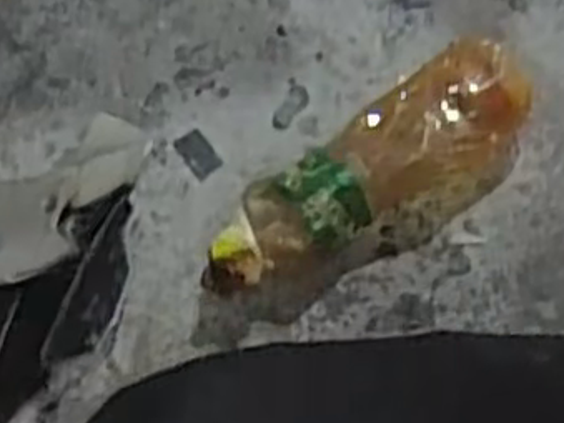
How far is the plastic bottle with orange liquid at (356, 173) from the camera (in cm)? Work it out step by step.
Endpoints: (217, 293), (527, 75)
Physical span ~ 31.9 cm
Apparent span = sqrt((527 - 217)**2 + (293 - 75)**2) = 379 px
Focal length ~ 1080 px
Distance from the camera = focal length * physical span / apparent span = 1080 * 31.9 / 379 = 90.9 cm
